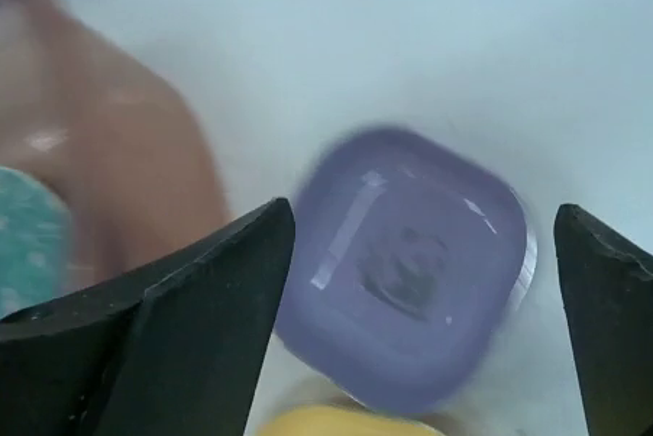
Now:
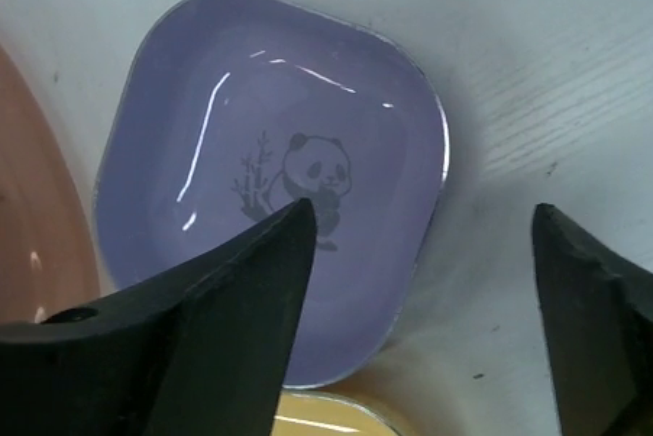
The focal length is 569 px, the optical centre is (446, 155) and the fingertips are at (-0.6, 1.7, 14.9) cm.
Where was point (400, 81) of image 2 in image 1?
[494, 199]
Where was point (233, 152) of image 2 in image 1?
[362, 240]
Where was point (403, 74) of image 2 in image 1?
[497, 194]
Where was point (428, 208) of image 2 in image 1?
[504, 297]
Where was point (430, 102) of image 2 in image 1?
[517, 216]
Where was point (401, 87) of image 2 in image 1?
[495, 203]
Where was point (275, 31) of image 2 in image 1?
[407, 155]
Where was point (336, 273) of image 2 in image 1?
[425, 339]
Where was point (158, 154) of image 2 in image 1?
[310, 234]
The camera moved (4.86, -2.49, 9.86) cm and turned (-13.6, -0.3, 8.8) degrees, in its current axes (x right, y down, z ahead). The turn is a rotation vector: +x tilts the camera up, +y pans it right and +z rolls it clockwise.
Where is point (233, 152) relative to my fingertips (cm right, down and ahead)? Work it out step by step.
In image 1: (362, 240)
Lens distortion: small
With the camera's turn undone = (362, 240) rotated by (13.6, 0.3, -8.8) degrees = (369, 116)
Shift in x = 369 - 233 = 136 px
Pixels from centre = 369 - 446 = -77 px
Depth = (focal length * move right - pixels from centre * move ahead) / shift = (569 * 4.86 - (-77) * 9.86) / 136 = (2765.34 - (-759.22)) / 136 = 3524.56 / 136 = 25.9 cm
Right of the camera = (x - centre x) * depth / focal length = (233 - 446) * 25.9 / 569 = -9.7 cm
Down from the camera = (y - centre y) * depth / focal length = (152 - 155) * 25.9 / 569 = -0.1 cm
Offset = (right, down, depth) - fingertips = (-9.7, -0.1, 25.9) - (-0.6, 1.7, 14.9) = (-9.1, -1.8, 11.0) cm
Would closing now pinch that exact spot? no
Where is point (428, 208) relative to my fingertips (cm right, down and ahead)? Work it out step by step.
In image 1: (504, 297)
Lens distortion: small
With the camera's turn undone = (504, 297) rotated by (13.6, 0.3, -8.8) degrees = (516, 149)
Shift in x = 516 - 428 = 88 px
Pixels from centre = 516 - 446 = 70 px
Depth = (focal length * move right - pixels from centre * move ahead) / shift = (569 * 4.86 - 70 * 9.86) / 88 = (2765.34 - 690.2) / 88 = 2075.14 / 88 = 23.6 cm
Right of the camera = (x - centre x) * depth / focal length = (428 - 446) * 23.6 / 569 = -0.7 cm
Down from the camera = (y - centre y) * depth / focal length = (208 - 155) * 23.6 / 569 = 2.2 cm
Offset = (right, down, depth) - fingertips = (-0.7, 2.2, 23.6) - (-0.6, 1.7, 14.9) = (-0.1, 0.5, 8.7) cm
Would closing now pinch that exact spot? no
